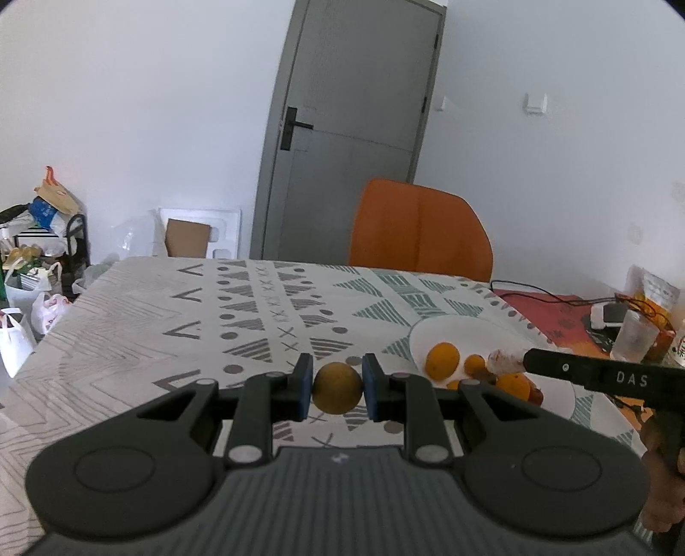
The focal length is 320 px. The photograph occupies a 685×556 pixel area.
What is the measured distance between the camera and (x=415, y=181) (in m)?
1.801

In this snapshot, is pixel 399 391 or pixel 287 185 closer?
pixel 399 391

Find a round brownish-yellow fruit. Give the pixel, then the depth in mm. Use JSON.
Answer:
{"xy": [337, 388], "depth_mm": 125}

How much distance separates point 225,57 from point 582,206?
1.698 meters

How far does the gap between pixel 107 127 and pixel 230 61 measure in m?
0.734

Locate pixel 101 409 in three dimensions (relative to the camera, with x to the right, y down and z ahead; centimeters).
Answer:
(-19.4, 9.9, 19.0)

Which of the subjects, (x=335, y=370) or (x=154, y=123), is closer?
(x=335, y=370)

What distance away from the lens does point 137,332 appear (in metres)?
0.290

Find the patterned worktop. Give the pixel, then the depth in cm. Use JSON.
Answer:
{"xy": [129, 342], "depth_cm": 27.3}

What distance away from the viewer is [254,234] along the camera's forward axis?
169.5 centimetres

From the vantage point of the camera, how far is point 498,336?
381 mm

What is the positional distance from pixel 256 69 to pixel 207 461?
5.722 ft

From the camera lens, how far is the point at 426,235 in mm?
906

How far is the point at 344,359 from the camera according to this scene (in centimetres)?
33.4

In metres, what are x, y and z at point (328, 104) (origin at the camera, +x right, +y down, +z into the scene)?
(-0.065, -0.967, 1.497)

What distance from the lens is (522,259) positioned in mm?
1063

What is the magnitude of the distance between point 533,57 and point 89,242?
7.863 ft

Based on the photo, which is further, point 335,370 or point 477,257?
point 477,257

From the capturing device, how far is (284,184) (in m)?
1.628
